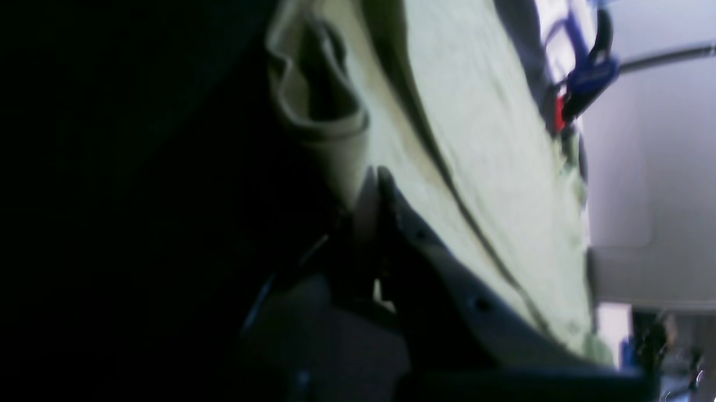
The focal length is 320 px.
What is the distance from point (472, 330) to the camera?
0.189ft

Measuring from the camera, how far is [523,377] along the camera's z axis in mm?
43

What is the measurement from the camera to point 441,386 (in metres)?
0.04

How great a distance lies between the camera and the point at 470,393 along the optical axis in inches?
1.67

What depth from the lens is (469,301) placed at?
64 mm

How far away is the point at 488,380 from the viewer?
0.140ft

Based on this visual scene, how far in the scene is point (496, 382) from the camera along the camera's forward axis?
42 millimetres

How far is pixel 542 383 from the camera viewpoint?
42 mm

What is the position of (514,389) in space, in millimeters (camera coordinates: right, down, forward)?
(21, 25, 42)

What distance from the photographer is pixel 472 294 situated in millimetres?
65
